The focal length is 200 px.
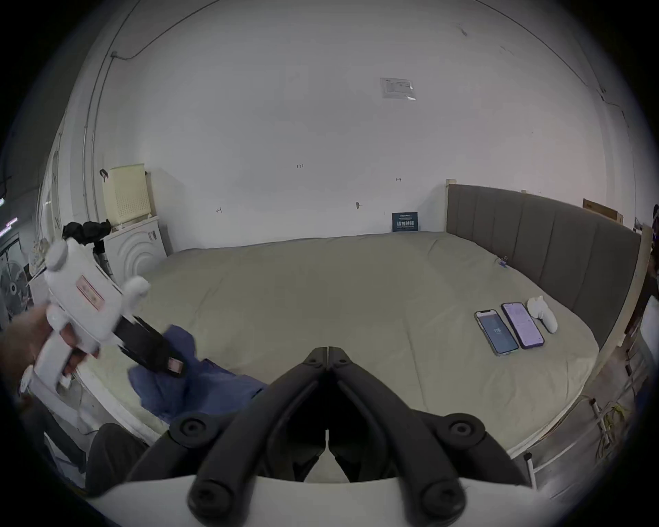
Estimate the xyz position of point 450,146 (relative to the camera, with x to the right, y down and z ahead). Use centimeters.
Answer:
(78.1, -76.3, 95.7)

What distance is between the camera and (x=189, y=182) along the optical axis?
3.742 ft

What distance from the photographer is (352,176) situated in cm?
109.9

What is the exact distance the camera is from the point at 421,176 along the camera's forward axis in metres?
1.060

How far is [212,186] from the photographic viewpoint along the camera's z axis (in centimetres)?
115.2

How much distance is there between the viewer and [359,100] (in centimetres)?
90.2

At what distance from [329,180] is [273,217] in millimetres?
430

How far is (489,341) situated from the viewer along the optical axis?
1.016ft

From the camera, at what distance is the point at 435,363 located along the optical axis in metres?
0.305

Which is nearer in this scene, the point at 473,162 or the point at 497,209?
the point at 497,209

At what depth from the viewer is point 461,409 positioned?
20.7 centimetres

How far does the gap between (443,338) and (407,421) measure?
15.65 inches

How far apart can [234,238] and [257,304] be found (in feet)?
3.053

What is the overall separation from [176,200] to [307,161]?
1.097m

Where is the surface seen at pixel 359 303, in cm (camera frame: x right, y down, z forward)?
(8.1, 10.5, 51.3)

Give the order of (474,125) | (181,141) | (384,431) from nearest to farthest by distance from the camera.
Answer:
(384,431) < (474,125) < (181,141)

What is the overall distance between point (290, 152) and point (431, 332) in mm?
1172

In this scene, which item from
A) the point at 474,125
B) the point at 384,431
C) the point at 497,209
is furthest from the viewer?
the point at 474,125

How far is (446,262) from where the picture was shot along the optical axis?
65.3cm

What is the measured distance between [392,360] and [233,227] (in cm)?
130.0

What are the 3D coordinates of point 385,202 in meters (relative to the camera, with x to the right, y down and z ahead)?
(0.349, -0.385, 1.145)

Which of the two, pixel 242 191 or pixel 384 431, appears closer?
pixel 384 431
